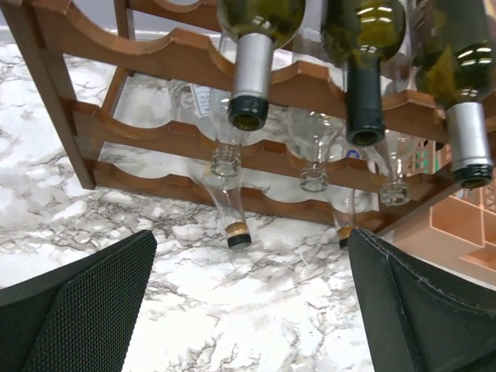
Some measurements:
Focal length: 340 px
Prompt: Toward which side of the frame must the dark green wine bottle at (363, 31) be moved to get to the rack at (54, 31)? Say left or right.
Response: left

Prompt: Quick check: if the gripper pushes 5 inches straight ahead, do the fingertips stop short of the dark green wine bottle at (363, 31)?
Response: yes

